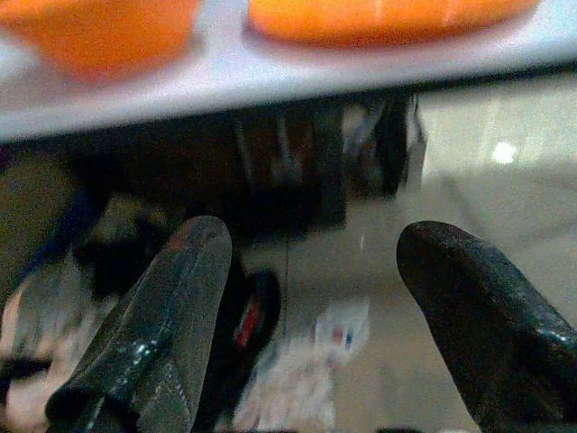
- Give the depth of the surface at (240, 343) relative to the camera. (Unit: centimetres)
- That's 68.9 centimetres.
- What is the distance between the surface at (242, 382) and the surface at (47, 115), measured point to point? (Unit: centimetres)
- Best guess: 58.0 centimetres.
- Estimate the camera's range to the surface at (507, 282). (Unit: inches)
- Close to 2.6 inches.
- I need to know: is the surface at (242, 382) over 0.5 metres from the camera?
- yes
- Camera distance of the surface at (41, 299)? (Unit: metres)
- Around 0.653 metres.
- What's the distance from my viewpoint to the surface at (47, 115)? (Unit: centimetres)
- 22.4 centimetres, roughly.
